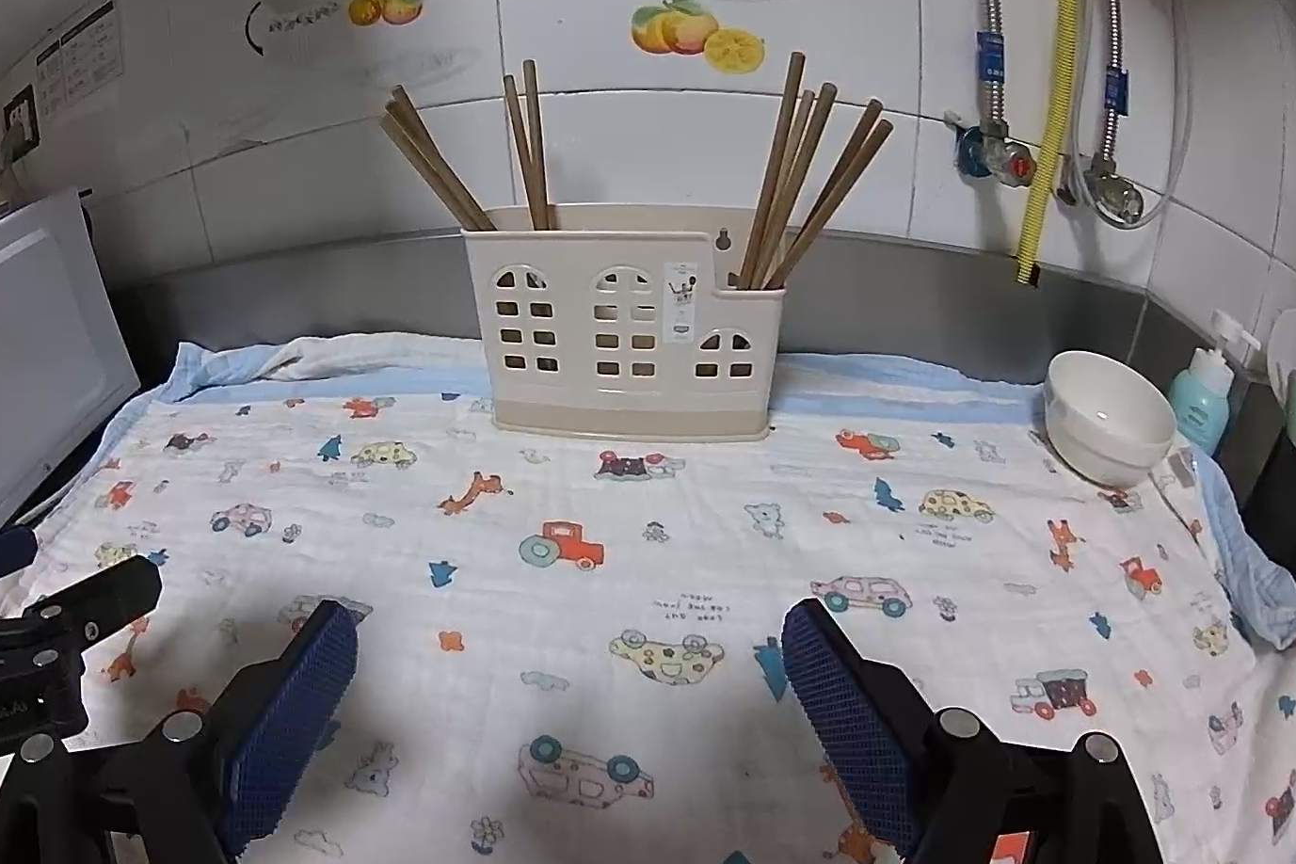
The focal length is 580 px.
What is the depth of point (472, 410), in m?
0.433
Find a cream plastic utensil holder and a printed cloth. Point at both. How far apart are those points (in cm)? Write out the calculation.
Cream plastic utensil holder: pixel (616, 329), depth ~ 34.6 cm
Printed cloth: pixel (568, 801), depth ~ 19.8 cm
Offset in the image plane ~ 21.3 cm
Depth offset = 34.6 - 19.8 = 14.8 cm
Straight-line distance = sqrt(offset in the image plane**2 + depth offset**2) = sqrt(21.3**2 + 14.8**2) = 25.9 cm
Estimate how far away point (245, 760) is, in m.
0.067
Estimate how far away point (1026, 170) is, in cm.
28.5
